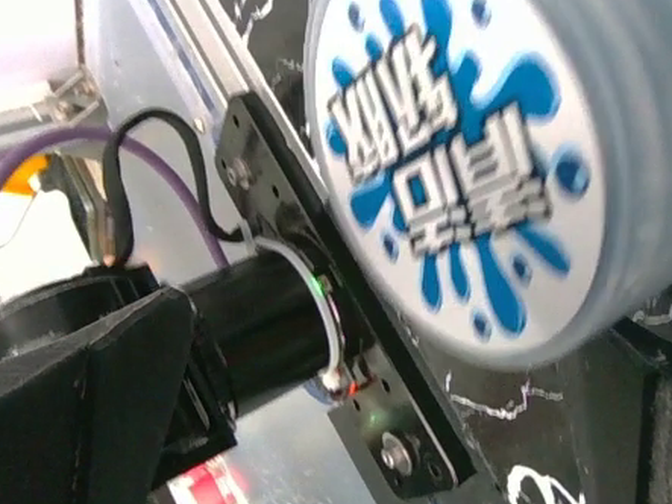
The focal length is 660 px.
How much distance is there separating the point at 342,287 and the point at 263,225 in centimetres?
6.7

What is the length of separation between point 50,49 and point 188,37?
256 mm

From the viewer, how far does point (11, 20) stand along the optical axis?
496mm

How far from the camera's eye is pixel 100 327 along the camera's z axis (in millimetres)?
120

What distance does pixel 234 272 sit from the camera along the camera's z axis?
0.934 feet

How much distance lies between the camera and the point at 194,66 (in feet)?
1.134

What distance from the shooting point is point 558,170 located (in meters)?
0.071

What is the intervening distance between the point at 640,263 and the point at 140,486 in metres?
0.097

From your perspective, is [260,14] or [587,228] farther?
[260,14]

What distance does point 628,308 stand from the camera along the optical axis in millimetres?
82

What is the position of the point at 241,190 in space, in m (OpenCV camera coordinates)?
(-0.046, -0.031, 0.333)

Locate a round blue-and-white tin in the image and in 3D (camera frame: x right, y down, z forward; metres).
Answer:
(545, 111), at (0.023, -0.015, 0.070)

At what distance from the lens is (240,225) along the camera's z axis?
35.1 centimetres

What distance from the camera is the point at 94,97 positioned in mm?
557

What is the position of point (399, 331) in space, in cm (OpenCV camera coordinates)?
(2.7, 3.3, 27.2)

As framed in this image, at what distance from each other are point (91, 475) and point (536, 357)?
7.0 centimetres

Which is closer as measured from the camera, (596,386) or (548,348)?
(548,348)

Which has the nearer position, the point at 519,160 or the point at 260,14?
the point at 519,160
